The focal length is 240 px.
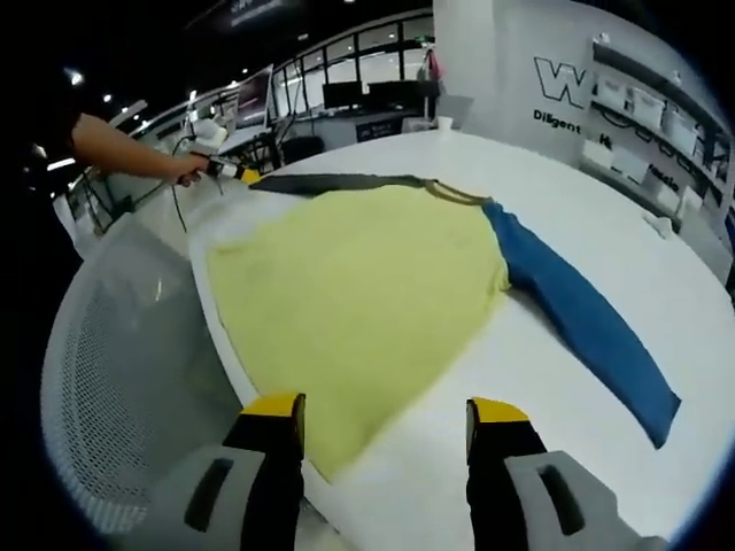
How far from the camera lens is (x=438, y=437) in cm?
14.5

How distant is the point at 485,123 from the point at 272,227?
2684mm

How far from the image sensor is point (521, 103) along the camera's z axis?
1618mm

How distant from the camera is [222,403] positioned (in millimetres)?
168

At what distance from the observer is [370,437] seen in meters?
0.148

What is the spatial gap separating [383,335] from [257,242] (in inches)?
10.00

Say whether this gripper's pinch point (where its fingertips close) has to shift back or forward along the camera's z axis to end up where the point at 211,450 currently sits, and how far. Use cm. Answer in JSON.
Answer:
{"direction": "back", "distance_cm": 7.8}

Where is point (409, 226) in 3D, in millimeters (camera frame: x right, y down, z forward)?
(39, -84, 329)

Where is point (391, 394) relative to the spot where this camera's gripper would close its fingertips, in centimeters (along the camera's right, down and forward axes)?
(-0.4, 2.6, 4.5)

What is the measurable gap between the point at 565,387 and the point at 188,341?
39.1 centimetres

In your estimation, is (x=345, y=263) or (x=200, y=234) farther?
(x=200, y=234)

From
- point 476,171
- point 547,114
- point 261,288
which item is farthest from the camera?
point 547,114

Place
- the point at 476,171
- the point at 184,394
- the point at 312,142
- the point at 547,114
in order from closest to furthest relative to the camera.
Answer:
the point at 184,394
the point at 476,171
the point at 547,114
the point at 312,142

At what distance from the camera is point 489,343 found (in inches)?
7.76

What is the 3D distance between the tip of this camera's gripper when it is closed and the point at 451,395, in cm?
6.5

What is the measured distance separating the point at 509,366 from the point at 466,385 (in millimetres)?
43

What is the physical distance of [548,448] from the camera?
0.122 meters

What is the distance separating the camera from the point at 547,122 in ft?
5.134

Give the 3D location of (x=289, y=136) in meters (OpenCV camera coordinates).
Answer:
(-1.179, -1.963, 2.540)

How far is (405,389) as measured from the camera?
0.174 meters

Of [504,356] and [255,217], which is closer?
[504,356]

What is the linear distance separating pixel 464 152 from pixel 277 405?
2.657 feet

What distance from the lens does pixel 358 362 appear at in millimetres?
194

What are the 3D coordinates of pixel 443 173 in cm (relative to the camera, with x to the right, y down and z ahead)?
(14.3, -25.9, 49.8)

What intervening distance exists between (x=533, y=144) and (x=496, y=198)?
7.742 feet

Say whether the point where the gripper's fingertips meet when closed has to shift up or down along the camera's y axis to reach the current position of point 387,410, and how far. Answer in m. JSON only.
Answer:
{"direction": "down", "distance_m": 0.035}
